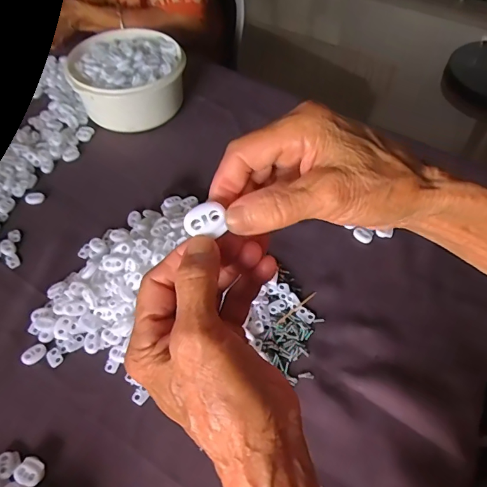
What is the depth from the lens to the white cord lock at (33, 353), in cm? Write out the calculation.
Edges: (23, 363), (44, 345)
Actual span parallel to the image plane ≈ 2.7 cm
Span in pixels = √((44 − 23)² + (363 − 345)²) = 28 px
Focal length ≈ 420 px
Distance = focal length × actual span / span in pixels = 420 × 2.7 / 28 = 40.5 cm
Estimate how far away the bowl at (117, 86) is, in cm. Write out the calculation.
Edges: (64, 66), (185, 66)
Actual span parallel to the image plane ≈ 17.8 cm
Span in pixels = 185 − 64 = 121 px
Distance = focal length × actual span / span in pixels = 420 × 17.8 / 121 = 61.8 cm
